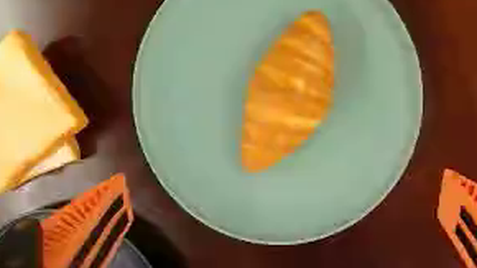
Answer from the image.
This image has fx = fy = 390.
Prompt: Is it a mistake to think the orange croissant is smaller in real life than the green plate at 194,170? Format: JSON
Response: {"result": "no"}

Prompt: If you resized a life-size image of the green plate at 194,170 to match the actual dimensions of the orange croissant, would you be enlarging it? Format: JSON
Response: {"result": "no"}

